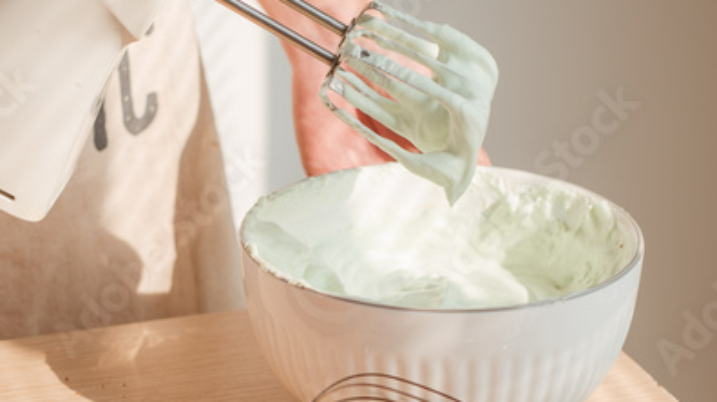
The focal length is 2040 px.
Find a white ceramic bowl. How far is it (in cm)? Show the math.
Location: (440, 341)
Edges: (245, 276), (625, 330)
Size in pixels = sqrt((625 - 245)^2 + (330 - 276)^2) = 384 px
True size: about 18.5 cm
Depth = focal length * true size / size in pixels = 2040 * 18.5 / 384 = 98.3 cm
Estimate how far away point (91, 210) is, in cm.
130.3
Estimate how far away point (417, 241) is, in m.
1.130
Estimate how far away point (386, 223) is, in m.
1.133
